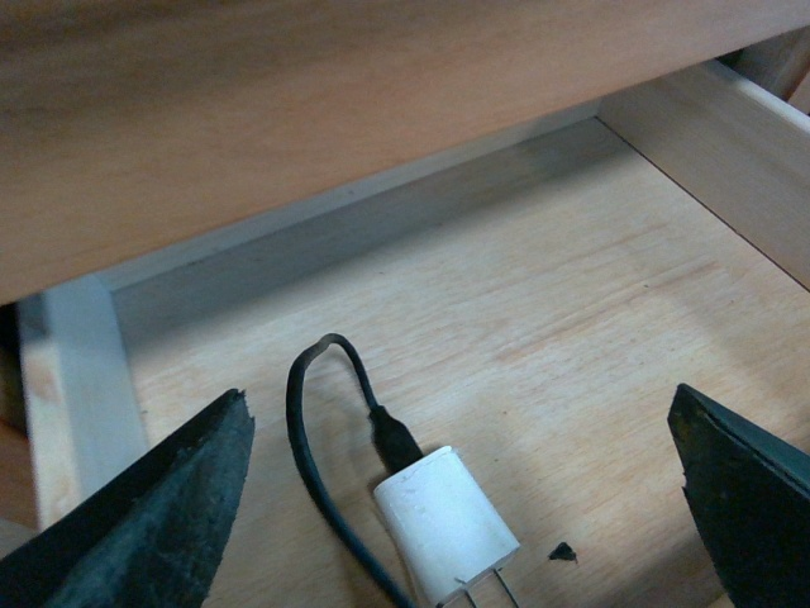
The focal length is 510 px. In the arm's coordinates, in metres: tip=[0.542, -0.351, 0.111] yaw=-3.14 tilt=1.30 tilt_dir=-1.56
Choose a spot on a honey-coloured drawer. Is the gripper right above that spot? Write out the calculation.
Honey-coloured drawer: at (529, 281)
Where the gripper would land: (432, 578)
Offset right in the picture ≈ 0.061 m
Offset up in the picture ≈ 0.160 m
Picture right, in the arm's axes = (cos(yaw), sin(yaw)) = (cos(-3.14), sin(-3.14)) = (-1.000, -0.002)
Picture up, in the arm's axes = (-sin(yaw), cos(yaw)) = (0.002, -1.000)
Move = offset right · picture right + offset up · picture up = 0.061 · (-1.000, -0.002) + 0.160 · (0.002, -1.000) = (-0.061, -0.160) m
Goal = tip + move = (0.542, -0.351) + (-0.061, -0.160) = (0.481, -0.511) m
Length of the move = √((-0.061)² + (-0.160)²) = 0.171 m
Lined up (within 0.02 m)? 0.171 ≥ 0.02, so no
